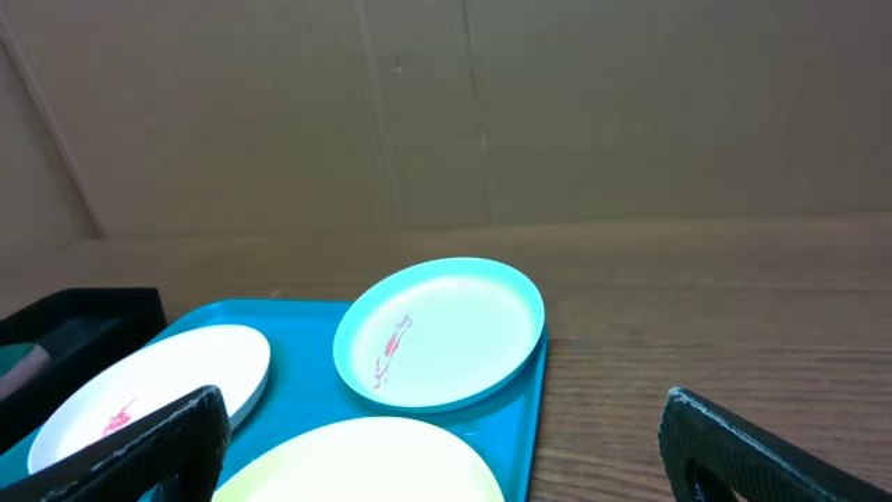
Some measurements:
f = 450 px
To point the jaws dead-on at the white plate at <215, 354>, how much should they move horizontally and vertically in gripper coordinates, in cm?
22.4 cm to the left, then 20.6 cm down

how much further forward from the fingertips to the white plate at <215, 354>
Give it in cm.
Approx. 28.5 cm

